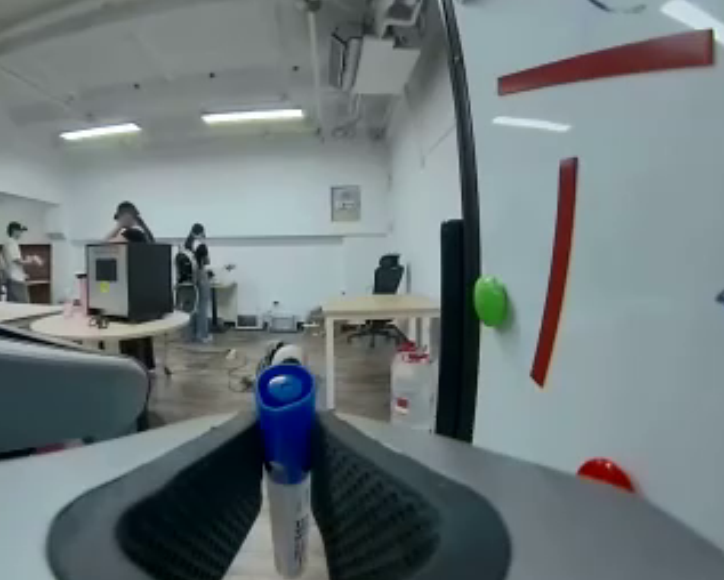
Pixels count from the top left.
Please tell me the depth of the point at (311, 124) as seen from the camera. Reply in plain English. Around 4.34 metres.
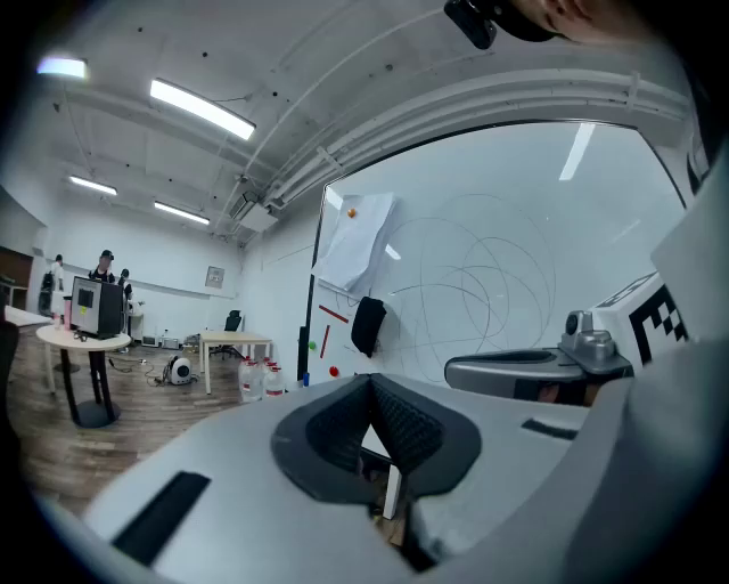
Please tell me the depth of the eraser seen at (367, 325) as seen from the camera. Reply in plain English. Around 0.37 metres.
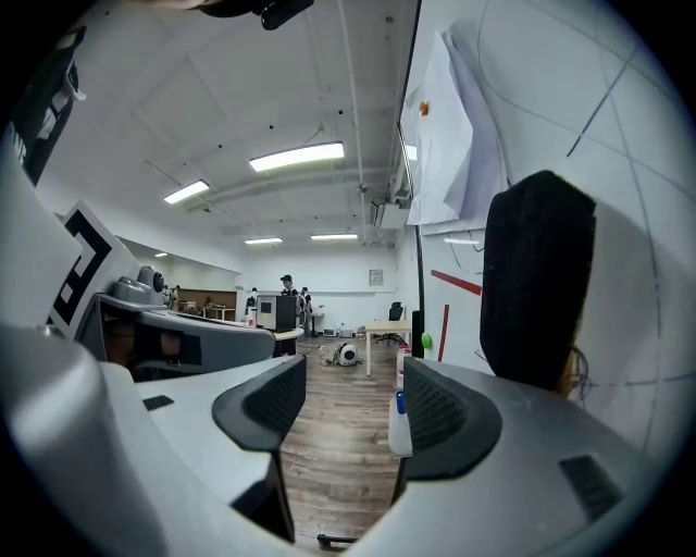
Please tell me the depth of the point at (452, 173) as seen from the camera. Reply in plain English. Around 0.17 metres.
